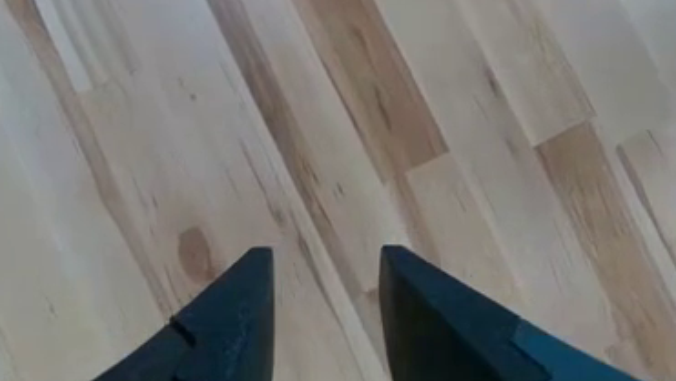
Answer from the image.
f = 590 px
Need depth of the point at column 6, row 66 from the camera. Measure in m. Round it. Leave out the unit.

0.31

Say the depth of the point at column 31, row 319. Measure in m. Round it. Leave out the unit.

0.30

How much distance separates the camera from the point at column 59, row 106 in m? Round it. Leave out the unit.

0.31

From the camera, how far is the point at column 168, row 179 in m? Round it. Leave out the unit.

0.32

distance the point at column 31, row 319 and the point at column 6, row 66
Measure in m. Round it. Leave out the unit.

0.14

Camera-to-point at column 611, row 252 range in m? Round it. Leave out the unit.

0.35

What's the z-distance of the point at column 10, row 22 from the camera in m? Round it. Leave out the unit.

0.31

